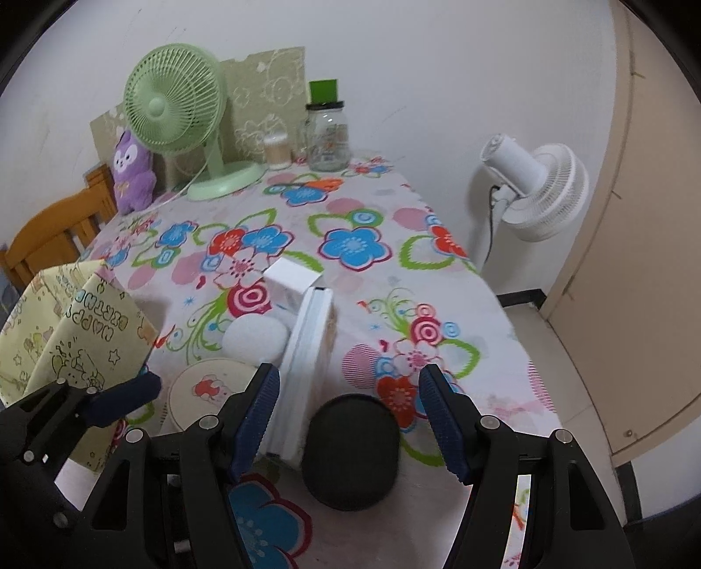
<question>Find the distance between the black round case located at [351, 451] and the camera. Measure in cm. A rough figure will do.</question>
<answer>13 cm</answer>
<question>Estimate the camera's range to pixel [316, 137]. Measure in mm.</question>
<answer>434 mm</answer>
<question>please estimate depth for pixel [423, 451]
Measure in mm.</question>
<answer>148 mm</answer>
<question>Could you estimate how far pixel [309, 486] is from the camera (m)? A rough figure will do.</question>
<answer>0.12 m</answer>
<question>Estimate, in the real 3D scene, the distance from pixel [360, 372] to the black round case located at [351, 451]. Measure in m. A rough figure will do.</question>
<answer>0.07 m</answer>
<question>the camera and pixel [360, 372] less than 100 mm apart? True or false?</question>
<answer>false</answer>
